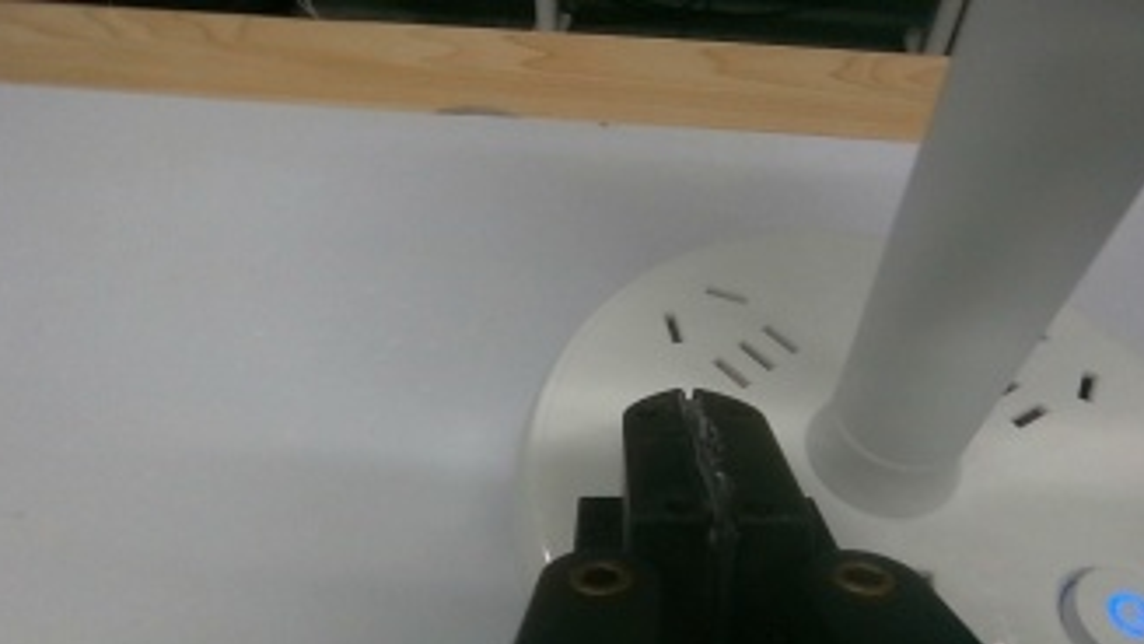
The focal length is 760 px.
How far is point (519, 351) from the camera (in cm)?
18.0
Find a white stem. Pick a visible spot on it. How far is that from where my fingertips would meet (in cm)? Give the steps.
Where the fingertips would meet: pixel (671, 463), depth ≈ 11.2 cm
White stem: pixel (1005, 225), depth ≈ 8.2 cm
Ahead = object depth - fingertip depth = 8.2 - 11.2 = -3.0 cm
Right of the fingertips ≈ 3.4 cm
Down from the fingertips ≈ -2.7 cm
Distance = √(ahead² + right² + down²) = √((-3.0)² + 3.4² + (-2.7)²) = 5.3 cm
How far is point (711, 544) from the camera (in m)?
0.076
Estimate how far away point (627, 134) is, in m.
0.238
